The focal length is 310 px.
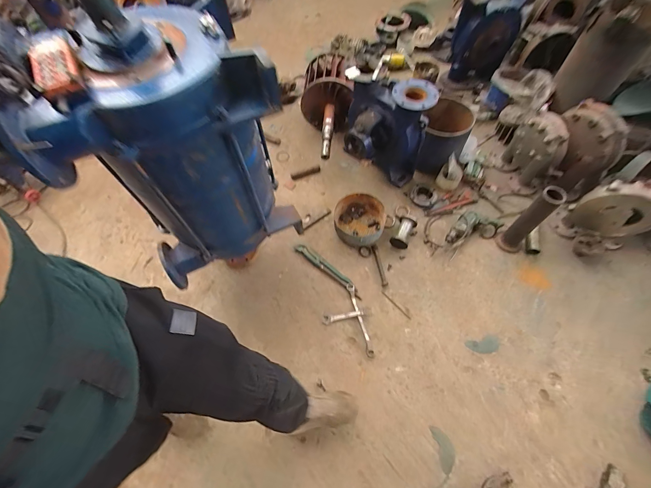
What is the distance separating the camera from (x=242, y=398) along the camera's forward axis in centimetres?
64.0

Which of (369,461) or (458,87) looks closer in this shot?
(369,461)

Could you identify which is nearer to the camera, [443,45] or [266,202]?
[266,202]

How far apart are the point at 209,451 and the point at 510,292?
4.637ft

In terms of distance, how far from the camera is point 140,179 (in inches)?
29.01

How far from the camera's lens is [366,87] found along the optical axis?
1.352m

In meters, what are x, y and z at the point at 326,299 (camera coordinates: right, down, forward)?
(0.003, 0.249, 1.366)

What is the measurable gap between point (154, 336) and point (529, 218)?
4.812 feet

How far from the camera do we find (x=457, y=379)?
3.983ft

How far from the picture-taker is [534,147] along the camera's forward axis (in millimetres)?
1521

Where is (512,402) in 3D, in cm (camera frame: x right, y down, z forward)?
(71.1, 60.2, 116.8)

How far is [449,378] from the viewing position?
1.217 metres

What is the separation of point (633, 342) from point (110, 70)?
6.508 ft

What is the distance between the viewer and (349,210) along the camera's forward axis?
1.546 meters

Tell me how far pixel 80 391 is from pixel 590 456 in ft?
4.997

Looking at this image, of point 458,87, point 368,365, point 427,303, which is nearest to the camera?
point 368,365

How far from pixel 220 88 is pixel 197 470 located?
124.4 cm

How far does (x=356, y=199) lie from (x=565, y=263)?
3.419 ft

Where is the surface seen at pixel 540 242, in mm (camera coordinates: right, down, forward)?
(1031, -6, 1472)

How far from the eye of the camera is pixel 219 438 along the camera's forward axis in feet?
3.741

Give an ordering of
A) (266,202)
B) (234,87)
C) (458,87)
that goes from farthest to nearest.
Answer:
(458,87) → (266,202) → (234,87)

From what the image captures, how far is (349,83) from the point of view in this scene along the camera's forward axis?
155.2 centimetres

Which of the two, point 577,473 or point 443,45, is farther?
point 443,45
